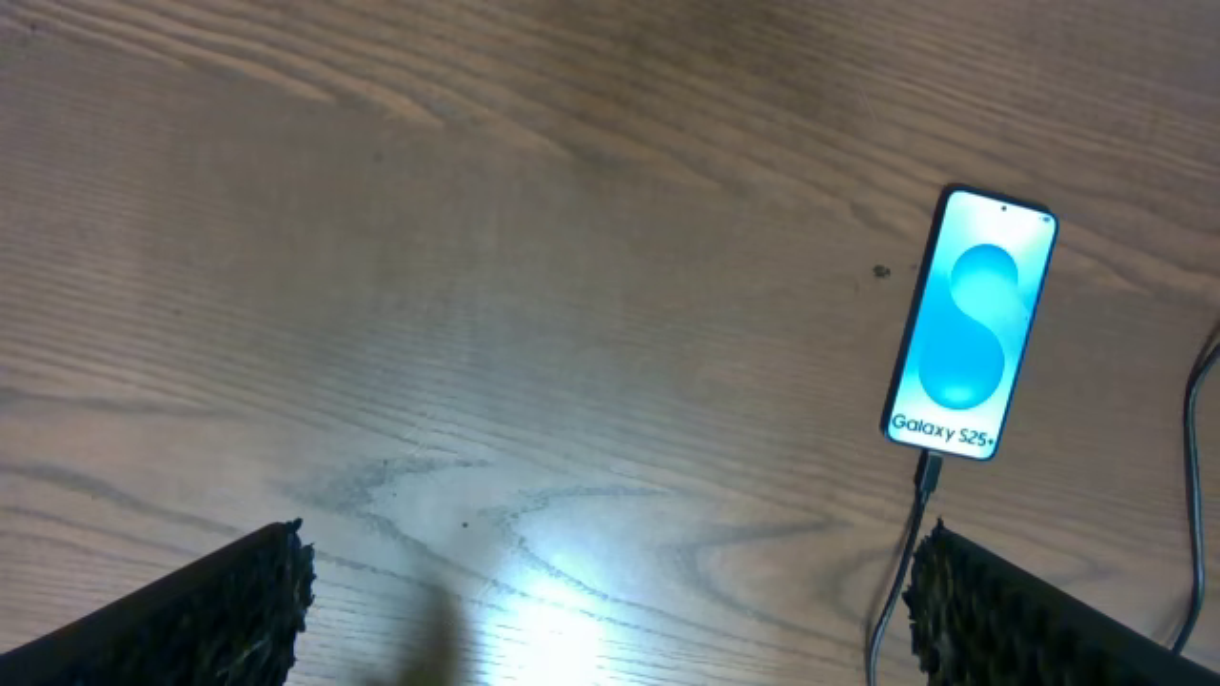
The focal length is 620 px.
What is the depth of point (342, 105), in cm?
34.0
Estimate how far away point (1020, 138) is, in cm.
37.7
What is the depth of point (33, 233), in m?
0.331
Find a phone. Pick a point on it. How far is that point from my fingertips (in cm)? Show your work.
Where the fingertips would meet: at (608, 562), depth ≈ 9.5 cm
Phone: at (988, 248), depth ≈ 37.3 cm
Forward = object depth - fingertip depth = 37.3 - 9.5 = 27.8 cm
Right of the fingertips ≈ 22.7 cm
Down from the fingertips ≈ -9.1 cm
Distance = sqrt(forward^2 + right^2 + down^2) = sqrt(27.8^2 + 22.7^2 + (-9.1)^2) = 37.0 cm
